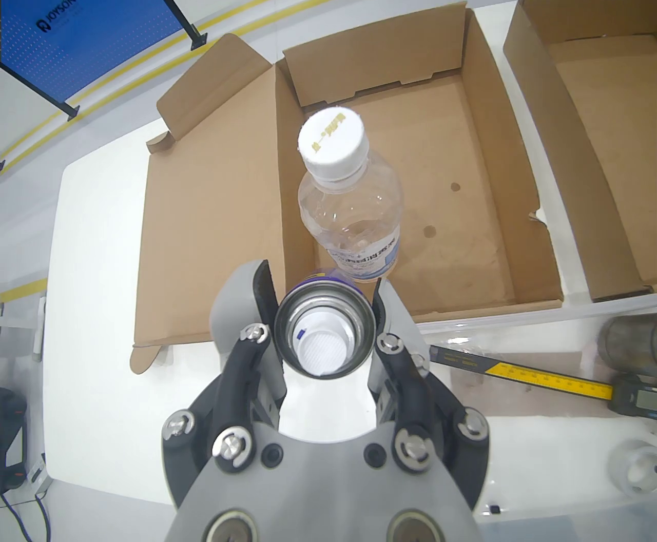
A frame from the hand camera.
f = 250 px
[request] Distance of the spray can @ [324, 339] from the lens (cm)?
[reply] about 10.1 centimetres
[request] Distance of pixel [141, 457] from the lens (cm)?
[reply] about 31.3 centimetres
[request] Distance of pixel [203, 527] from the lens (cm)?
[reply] about 4.6 centimetres
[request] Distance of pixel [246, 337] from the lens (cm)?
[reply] about 9.6 centimetres
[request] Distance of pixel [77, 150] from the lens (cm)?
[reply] about 191.6 centimetres
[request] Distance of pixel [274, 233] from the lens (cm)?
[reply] about 23.9 centimetres
